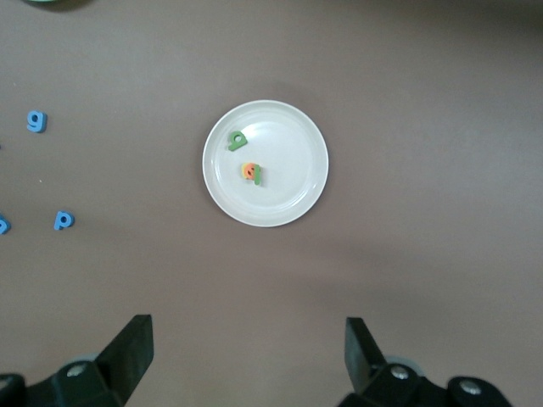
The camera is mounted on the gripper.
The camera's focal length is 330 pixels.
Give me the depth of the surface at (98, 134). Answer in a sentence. The estimated depth of the surface at (98, 134) from the camera is 53.2 centimeters.
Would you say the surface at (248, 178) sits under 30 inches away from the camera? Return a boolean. True
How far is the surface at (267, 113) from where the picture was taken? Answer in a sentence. The surface at (267, 113) has a depth from the camera of 51.8 centimeters.
